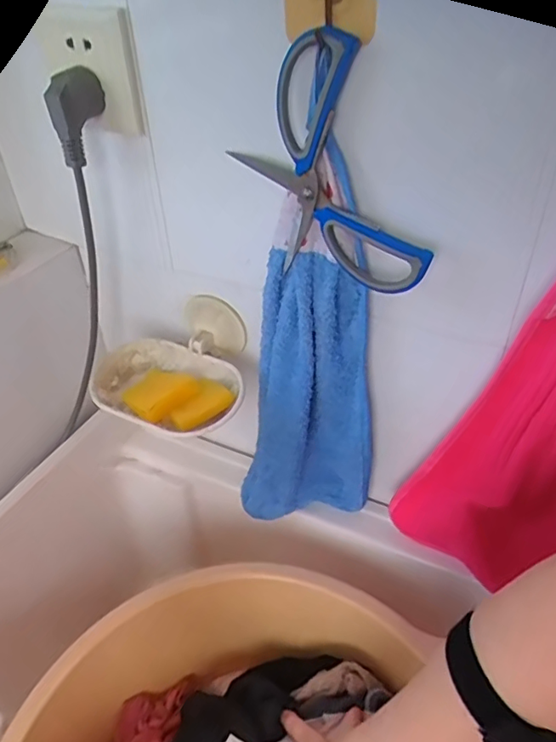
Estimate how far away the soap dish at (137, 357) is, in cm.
49.8
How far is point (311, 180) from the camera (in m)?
0.36
